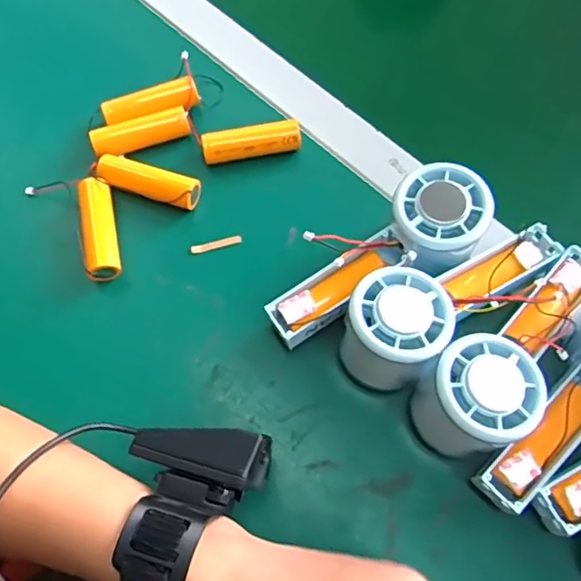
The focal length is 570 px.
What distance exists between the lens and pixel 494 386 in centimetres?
29.4

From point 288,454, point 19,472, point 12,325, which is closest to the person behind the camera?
point 19,472

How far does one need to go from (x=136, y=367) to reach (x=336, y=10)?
1.106 metres

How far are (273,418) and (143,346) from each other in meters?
0.098

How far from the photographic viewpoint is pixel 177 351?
1.215 ft

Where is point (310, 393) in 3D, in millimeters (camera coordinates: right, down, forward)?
(12, 64, 355)

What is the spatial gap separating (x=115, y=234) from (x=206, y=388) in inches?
4.92

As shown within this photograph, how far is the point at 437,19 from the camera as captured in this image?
113.8 centimetres

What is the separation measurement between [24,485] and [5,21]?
0.411 m

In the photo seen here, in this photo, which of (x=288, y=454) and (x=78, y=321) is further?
(x=78, y=321)

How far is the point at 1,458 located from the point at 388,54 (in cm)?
116.8

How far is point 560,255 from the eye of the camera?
1.168ft

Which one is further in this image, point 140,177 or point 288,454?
point 140,177

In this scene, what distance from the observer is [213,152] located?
1.342 feet

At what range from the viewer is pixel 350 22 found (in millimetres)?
1234

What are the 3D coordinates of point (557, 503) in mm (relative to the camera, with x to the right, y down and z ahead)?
(142, 113, 302)

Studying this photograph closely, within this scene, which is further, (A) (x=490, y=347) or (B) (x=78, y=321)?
(B) (x=78, y=321)

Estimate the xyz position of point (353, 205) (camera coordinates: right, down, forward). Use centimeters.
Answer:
(4.5, -6.1, 40.4)

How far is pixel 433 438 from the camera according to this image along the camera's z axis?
0.331m

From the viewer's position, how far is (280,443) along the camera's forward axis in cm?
34.3

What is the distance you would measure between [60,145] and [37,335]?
16.8 cm

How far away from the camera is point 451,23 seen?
43.84 inches

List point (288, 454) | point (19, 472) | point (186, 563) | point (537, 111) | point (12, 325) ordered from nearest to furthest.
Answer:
1. point (186, 563)
2. point (19, 472)
3. point (288, 454)
4. point (12, 325)
5. point (537, 111)
